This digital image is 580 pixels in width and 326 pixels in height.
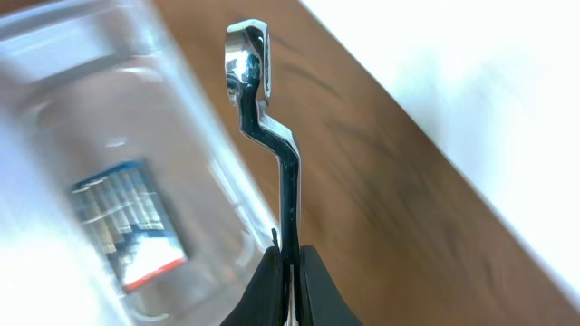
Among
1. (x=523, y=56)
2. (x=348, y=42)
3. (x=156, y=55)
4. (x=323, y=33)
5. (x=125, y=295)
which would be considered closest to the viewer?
(x=523, y=56)

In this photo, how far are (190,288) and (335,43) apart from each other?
1.235 feet

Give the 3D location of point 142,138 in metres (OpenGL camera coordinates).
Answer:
(-0.170, 0.028, -0.344)

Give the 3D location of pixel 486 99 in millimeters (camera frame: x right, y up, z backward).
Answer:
(206, 65, -302)

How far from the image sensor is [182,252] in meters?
0.332

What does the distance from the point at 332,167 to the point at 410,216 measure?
0.438 ft

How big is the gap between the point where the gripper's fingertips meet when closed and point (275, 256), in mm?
13

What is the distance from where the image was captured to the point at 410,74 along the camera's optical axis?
0.354m

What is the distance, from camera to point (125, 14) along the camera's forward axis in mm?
365

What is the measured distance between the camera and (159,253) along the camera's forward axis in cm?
32.5

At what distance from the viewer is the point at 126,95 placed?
348 mm

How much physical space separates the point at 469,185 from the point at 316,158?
9.53 inches

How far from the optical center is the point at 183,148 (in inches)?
13.92

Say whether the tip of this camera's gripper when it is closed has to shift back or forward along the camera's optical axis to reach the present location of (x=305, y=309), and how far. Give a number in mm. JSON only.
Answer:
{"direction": "back", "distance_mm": 35}

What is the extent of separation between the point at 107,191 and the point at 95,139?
2.45 inches

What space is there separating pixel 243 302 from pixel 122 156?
12.96 inches

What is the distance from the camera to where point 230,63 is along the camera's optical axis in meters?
0.071

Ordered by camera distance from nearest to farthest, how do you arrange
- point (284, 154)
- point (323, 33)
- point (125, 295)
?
point (284, 154), point (125, 295), point (323, 33)

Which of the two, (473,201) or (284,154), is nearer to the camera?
(284,154)

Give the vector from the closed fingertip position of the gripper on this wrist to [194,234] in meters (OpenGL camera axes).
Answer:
(-0.107, -0.050, -0.245)

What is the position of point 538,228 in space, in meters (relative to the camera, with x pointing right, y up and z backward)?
(0.319, -0.085, -0.369)

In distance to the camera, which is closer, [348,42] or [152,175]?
[152,175]

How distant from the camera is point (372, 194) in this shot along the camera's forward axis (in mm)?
403

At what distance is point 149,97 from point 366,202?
12.10 inches

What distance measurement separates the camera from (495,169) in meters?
0.355

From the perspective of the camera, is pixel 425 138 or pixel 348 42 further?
pixel 425 138

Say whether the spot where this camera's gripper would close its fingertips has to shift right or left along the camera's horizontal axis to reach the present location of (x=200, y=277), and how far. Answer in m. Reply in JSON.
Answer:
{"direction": "left", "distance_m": 0.098}
